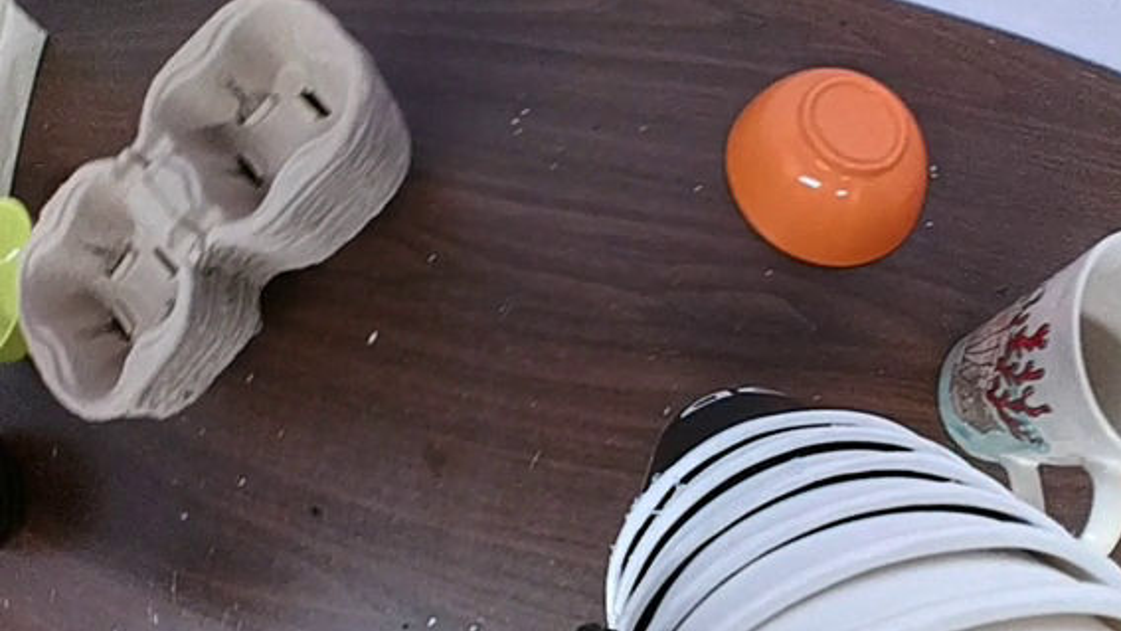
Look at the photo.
> Should the orange bowl seen at (827, 165) go left or right if it is to be horizontally centred in this photo?
left
> Taking the mug as the fixed target, in which direction, right or left, must the orange bowl seen at (827, 165) travel within the frame?
right
> Is the 0.3 meters finger gap too small to fit the orange bowl seen at (827, 165)? Return a boolean.
false
> Regarding the picture, is the orange bowl seen at (827, 165) down or up from the mug?
up
